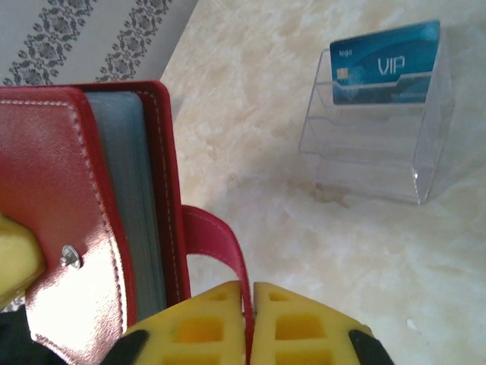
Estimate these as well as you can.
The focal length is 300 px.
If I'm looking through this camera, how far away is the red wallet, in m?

Roughly 0.084 m from the viewpoint.

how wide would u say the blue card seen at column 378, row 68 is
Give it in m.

Just about 0.056 m.

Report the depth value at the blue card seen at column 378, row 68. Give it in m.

That's 0.246 m.

